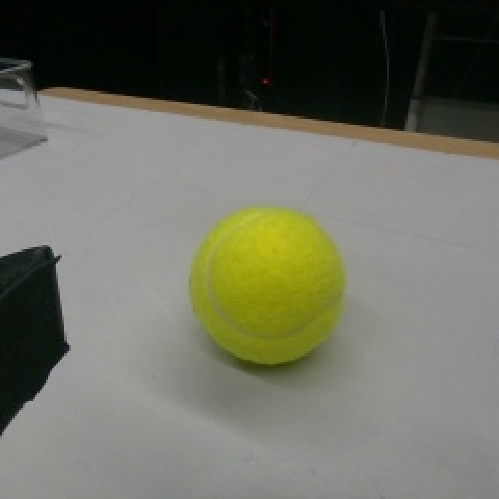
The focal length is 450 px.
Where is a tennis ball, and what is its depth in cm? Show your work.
Pixel: (269, 275)
Endpoints: (267, 206), (267, 362)
Size in the image = 362 - 206 = 156 px
Real size: about 6.2 cm
Depth = focal length * real size / size in the image = 450 * 6.2 / 156 = 17.9 cm
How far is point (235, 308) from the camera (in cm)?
16.8
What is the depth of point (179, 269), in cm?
26.4
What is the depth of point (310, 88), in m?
1.723
